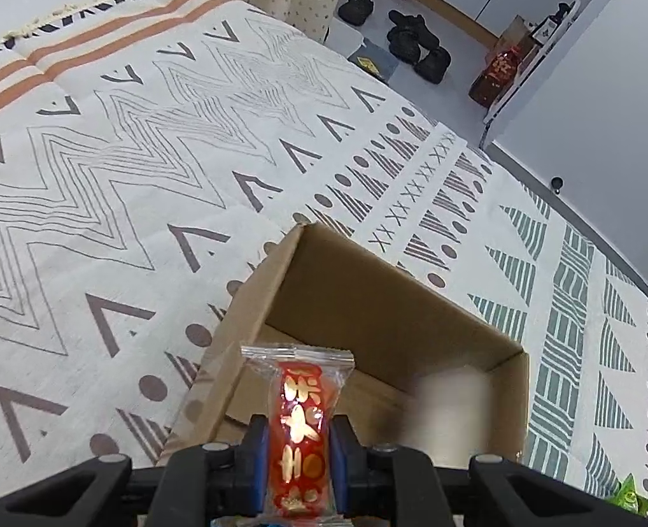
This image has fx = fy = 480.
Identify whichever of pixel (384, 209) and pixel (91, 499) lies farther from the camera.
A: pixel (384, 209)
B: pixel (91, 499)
A: pixel (384, 209)
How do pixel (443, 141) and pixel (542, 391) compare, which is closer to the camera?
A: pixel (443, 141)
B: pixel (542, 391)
B: pixel (542, 391)
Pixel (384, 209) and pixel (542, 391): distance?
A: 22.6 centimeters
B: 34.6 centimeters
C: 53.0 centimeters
A: 22.6 centimeters
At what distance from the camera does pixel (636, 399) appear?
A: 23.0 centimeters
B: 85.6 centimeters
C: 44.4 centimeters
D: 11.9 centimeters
C: 44.4 centimeters
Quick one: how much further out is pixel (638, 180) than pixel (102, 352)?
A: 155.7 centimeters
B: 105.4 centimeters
B: 105.4 centimeters
